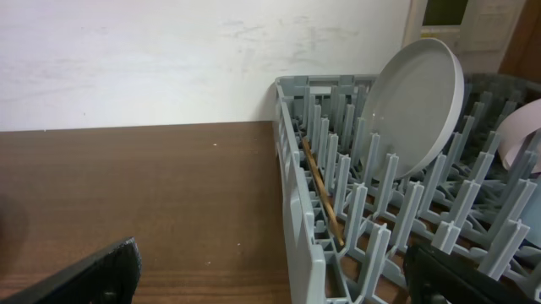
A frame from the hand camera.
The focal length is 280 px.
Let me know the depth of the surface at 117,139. That's 55.2 cm.
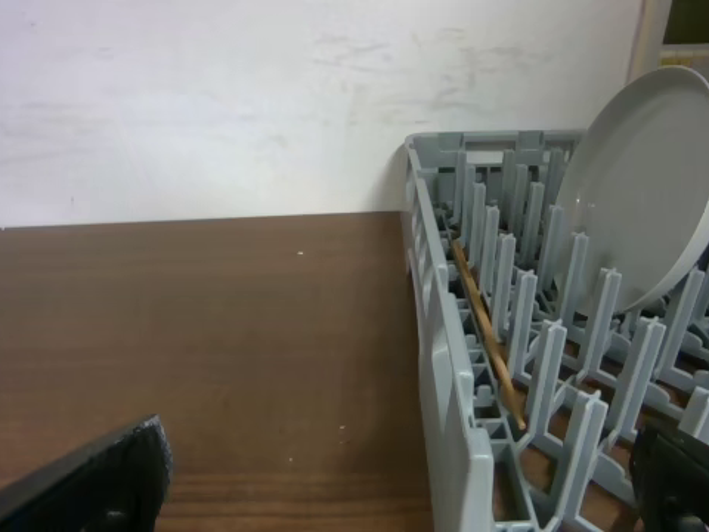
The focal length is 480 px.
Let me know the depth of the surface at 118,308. That's 46.0 cm.
